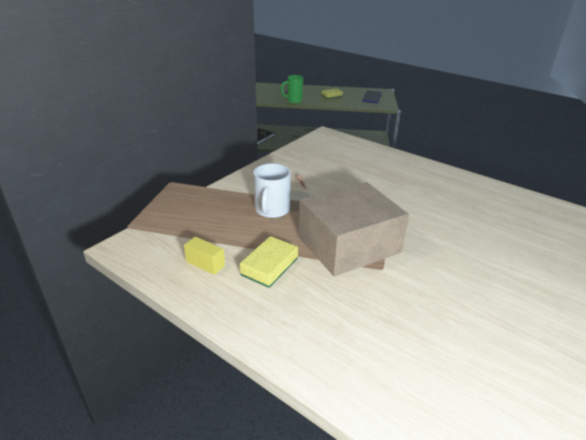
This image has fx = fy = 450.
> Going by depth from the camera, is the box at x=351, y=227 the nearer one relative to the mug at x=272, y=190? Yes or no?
Yes.
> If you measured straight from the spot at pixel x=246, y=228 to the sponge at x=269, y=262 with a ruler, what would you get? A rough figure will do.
~161 mm.
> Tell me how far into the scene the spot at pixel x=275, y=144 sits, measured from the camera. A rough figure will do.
~2257 mm.
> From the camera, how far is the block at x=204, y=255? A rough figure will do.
~822 mm.
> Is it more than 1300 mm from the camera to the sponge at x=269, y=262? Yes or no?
No.
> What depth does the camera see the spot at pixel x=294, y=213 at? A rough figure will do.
~1011 mm.
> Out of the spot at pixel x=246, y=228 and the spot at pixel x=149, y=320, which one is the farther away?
The spot at pixel x=149, y=320.
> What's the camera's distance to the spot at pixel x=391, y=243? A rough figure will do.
~866 mm.
